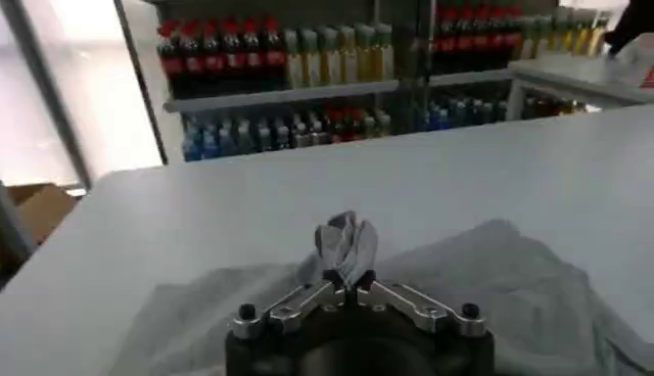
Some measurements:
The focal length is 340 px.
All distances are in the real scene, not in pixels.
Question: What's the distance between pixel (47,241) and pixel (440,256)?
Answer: 431 millimetres

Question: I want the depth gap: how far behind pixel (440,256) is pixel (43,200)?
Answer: 1299 millimetres

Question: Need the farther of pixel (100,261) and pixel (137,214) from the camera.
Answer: pixel (137,214)

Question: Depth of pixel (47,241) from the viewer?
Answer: 382 millimetres

